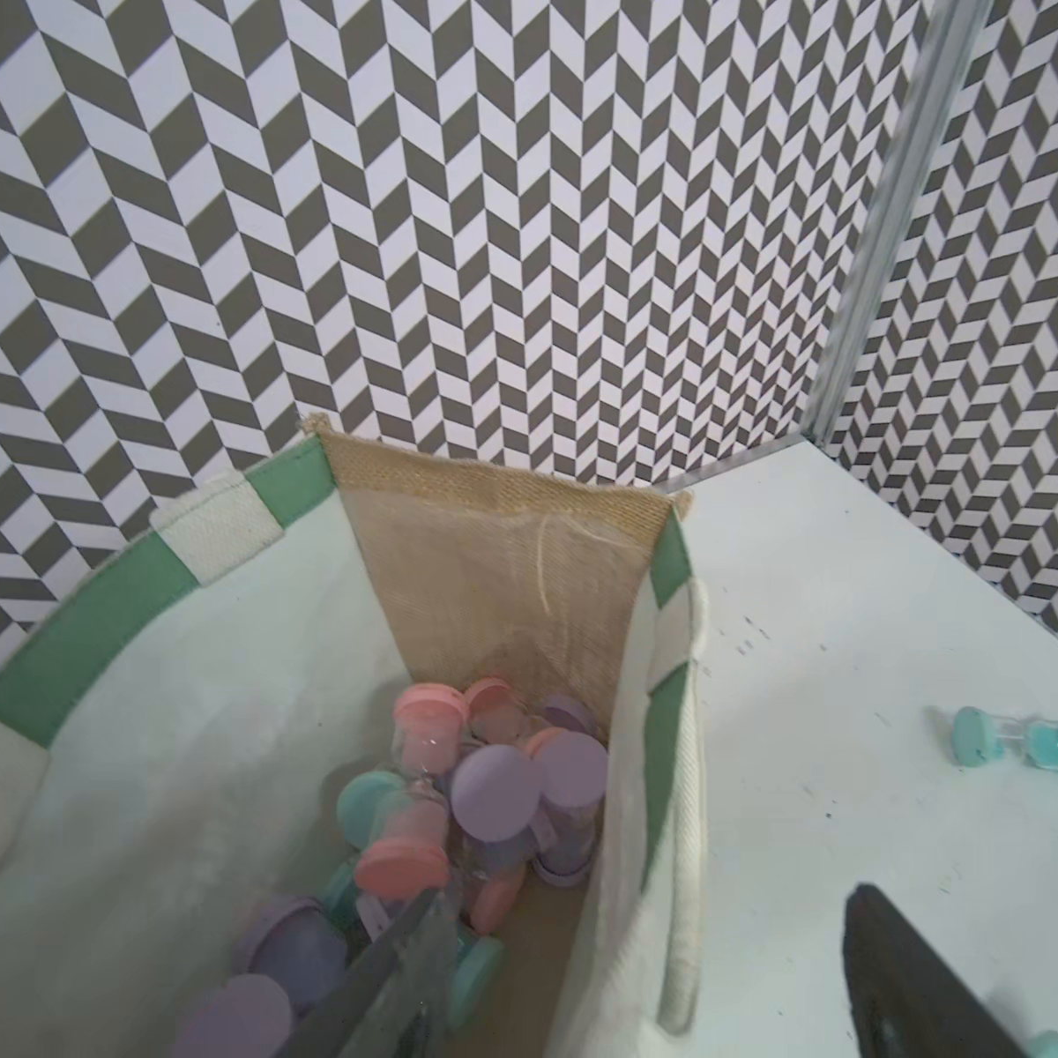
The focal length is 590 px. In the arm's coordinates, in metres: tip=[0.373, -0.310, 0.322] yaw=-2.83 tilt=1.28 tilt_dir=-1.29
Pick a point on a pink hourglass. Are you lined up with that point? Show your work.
Pink hourglass: at (421, 788)
Spot straight below the gripper: below the picture
Offset right in the picture ≈ -0.078 m
Offset up in the picture ≈ 0.119 m
Picture right, in the arm's axes = (cos(yaw), sin(yaw)) = (cos(-2.83), sin(-2.83)) = (-0.952, -0.307)
Picture up, in the arm's axes = (-sin(yaw), cos(yaw)) = (0.307, -0.952)
Move = offset right × picture right + offset up × picture up = -0.078 × (-0.952, -0.307) + 0.119 × (0.307, -0.952) = (0.111, -0.089) m
Goal = tip + move = (0.373, -0.310) + (0.111, -0.089) = (0.484, -0.399) m
Distance to move = √(0.111² + (-0.089)²) = 0.142 m
Lined up (within 0.02 m)? 0.142 ≥ 0.02, so no
